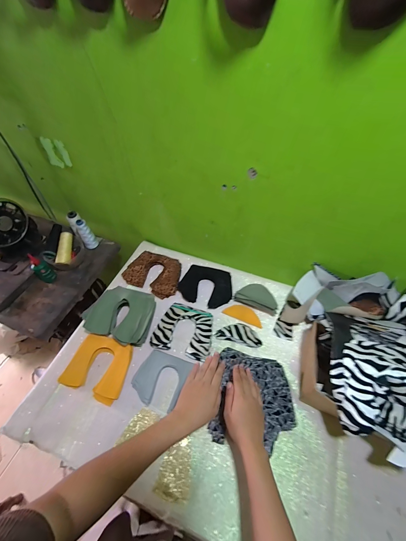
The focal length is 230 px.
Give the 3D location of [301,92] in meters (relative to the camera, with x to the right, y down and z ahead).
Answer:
(0.158, -0.286, 0.377)

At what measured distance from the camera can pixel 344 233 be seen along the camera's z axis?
0.59m

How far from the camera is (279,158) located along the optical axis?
0.47m

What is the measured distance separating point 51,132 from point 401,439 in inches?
41.07

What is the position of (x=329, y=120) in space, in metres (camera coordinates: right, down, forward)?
(0.214, -0.255, 0.398)

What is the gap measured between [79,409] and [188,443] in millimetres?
266

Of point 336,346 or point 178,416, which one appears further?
point 336,346

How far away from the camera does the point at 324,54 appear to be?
331 mm

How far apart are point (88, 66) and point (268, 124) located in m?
0.37

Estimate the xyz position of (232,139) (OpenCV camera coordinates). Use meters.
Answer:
(0.059, -0.263, 0.473)

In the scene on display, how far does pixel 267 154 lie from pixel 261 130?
0.05 meters

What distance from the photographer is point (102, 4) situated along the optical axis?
376 millimetres

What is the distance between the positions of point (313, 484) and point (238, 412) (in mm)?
213

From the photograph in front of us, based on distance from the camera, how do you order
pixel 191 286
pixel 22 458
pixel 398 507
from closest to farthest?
pixel 398 507, pixel 191 286, pixel 22 458

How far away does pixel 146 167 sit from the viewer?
612 mm

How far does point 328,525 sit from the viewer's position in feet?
1.39

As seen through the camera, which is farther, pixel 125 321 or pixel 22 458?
pixel 22 458

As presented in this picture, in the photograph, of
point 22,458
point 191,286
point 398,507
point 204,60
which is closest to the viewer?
point 204,60

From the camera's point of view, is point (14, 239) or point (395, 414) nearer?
point (395, 414)

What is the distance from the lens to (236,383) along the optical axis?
1.564 feet

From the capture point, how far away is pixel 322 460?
1.571ft

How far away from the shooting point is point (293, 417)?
1.631ft

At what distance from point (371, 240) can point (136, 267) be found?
64.4cm
